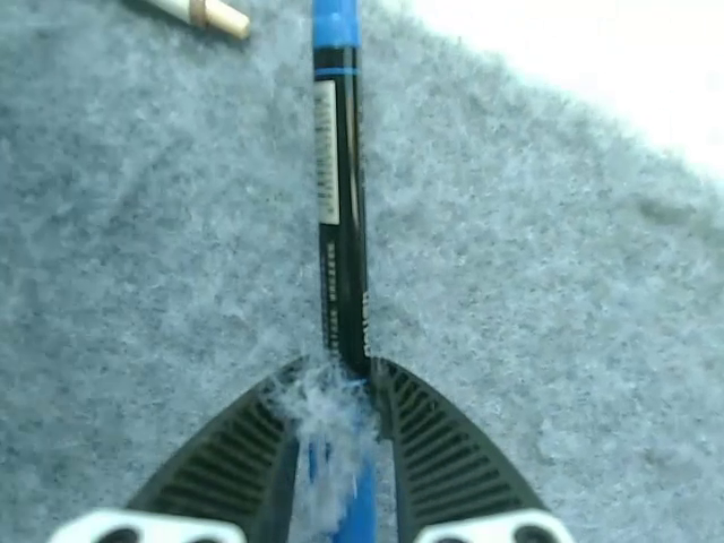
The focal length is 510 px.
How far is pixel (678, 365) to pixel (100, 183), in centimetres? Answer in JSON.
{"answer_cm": 18}
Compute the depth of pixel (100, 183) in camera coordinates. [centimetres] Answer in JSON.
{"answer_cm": 14}
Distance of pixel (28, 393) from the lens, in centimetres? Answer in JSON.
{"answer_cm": 15}
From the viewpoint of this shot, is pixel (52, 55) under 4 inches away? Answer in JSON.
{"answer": false}
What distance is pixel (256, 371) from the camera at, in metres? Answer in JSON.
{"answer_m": 0.15}
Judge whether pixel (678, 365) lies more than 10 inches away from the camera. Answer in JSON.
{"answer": false}
